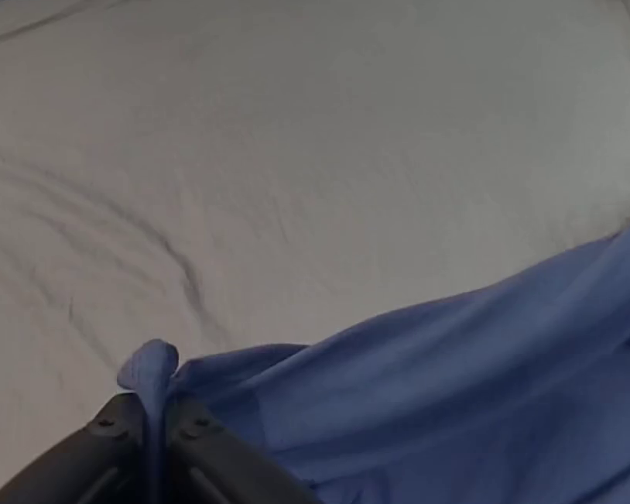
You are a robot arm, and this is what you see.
> How much distance lies between the spot at (275, 158) and the spot at (189, 252), point to point? (in cm) Roughly is fine.
distance from the spot at (275, 158) to the spot at (189, 252) is roughly 13cm
> Report the depth value at the spot at (76, 133). (in cm) Roughly is fine.
From the lens, the spot at (76, 133) is about 44cm away.
> Determine whether the spot at (256, 105) is positioned farther from the camera than the spot at (189, 252).
yes
